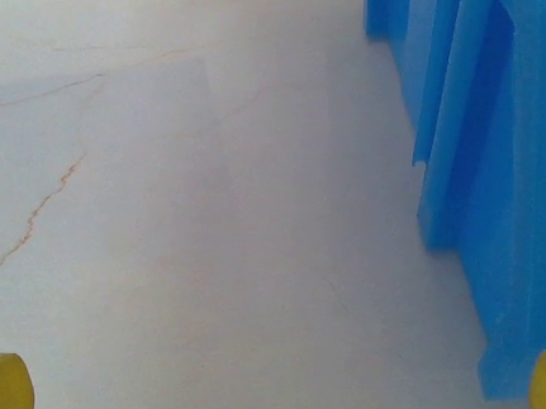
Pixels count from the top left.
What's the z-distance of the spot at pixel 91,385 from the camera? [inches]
Approx. 6.3 in
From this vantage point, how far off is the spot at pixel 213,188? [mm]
Approx. 210 mm
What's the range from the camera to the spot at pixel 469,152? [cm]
Approx. 14.0 cm
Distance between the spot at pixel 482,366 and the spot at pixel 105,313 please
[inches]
Approx. 4.9 in
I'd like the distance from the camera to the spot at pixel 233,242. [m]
Approx. 0.191 m
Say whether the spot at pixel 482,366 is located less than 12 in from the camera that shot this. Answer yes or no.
Yes
